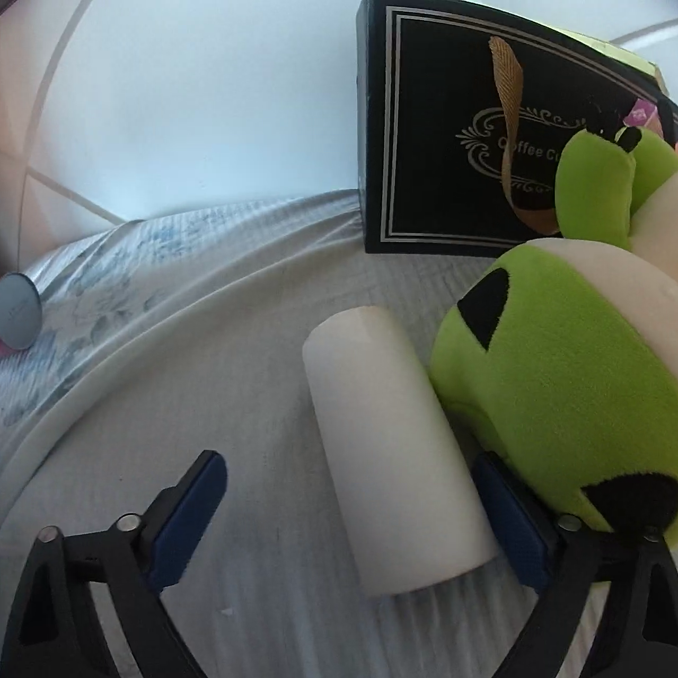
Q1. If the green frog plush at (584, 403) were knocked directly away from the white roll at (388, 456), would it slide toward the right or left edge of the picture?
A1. Right.

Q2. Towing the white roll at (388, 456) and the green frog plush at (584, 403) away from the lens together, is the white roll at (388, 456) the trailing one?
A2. No.

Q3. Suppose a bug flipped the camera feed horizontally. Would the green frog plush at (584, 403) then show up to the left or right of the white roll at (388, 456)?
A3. Left.

